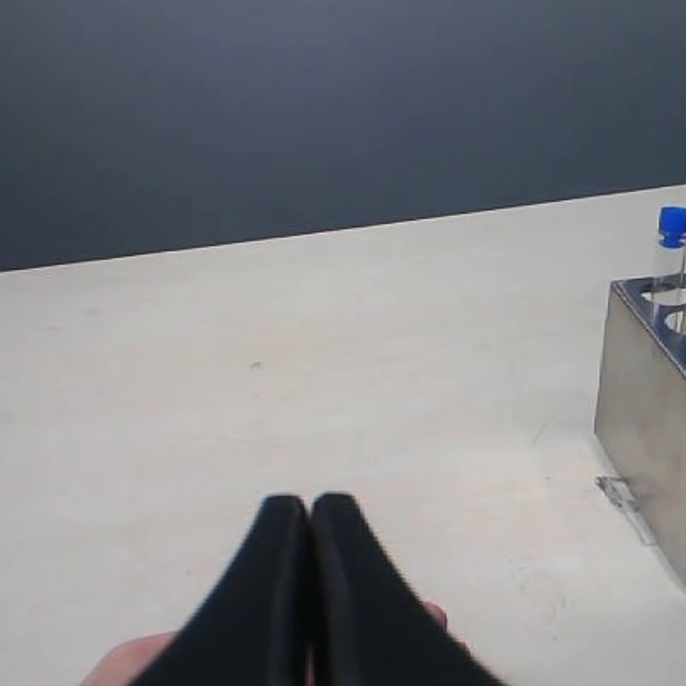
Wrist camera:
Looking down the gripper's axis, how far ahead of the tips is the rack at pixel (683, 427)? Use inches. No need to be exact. ~8in
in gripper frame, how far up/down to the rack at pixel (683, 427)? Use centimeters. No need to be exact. 8cm down
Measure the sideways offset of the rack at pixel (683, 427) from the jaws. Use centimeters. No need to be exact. 16cm right
